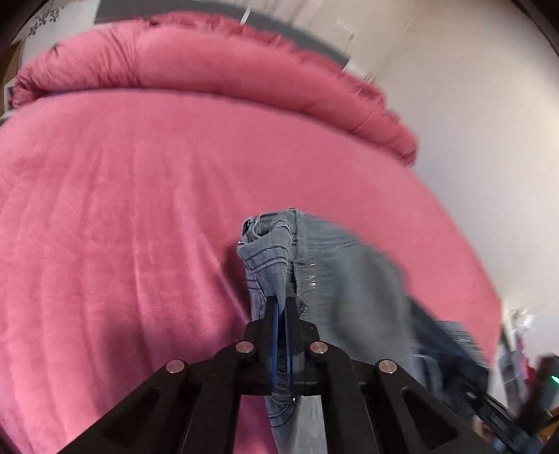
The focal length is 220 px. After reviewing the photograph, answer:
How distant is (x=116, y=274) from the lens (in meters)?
0.152

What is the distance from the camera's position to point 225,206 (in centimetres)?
25.8

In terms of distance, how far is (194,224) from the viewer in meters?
0.223

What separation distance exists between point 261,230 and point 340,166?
14.73 inches

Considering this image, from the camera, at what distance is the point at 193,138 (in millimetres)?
324

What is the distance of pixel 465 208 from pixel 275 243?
5.374 ft

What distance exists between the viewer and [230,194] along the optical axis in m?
0.274

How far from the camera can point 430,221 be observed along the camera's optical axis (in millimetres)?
592

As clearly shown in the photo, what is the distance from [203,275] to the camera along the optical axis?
0.190 metres

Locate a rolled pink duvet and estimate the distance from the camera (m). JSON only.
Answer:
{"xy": [194, 64], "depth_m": 0.398}

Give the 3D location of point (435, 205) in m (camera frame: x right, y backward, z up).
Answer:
(0.649, -0.763, 0.101)

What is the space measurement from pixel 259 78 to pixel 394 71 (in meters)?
1.900

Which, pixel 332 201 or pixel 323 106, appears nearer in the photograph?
pixel 332 201

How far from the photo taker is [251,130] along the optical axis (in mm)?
423

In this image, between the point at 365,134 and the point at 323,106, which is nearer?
the point at 323,106

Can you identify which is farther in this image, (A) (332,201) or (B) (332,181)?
(B) (332,181)

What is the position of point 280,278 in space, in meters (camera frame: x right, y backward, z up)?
(0.001, -0.143, -0.033)

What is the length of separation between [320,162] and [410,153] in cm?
80.4
